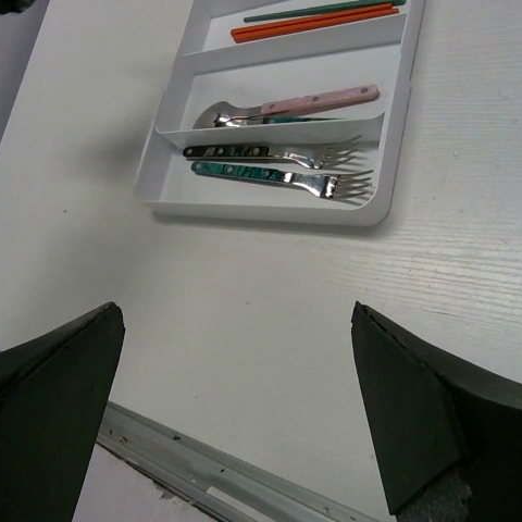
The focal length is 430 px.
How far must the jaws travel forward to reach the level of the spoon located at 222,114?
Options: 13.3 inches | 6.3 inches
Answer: 13.3 inches
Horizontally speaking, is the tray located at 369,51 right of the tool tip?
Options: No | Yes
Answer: Yes
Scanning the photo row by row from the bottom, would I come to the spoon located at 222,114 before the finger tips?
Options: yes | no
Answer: no
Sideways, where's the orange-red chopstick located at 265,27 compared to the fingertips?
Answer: 0.6 inches right
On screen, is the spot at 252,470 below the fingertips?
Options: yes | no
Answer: yes
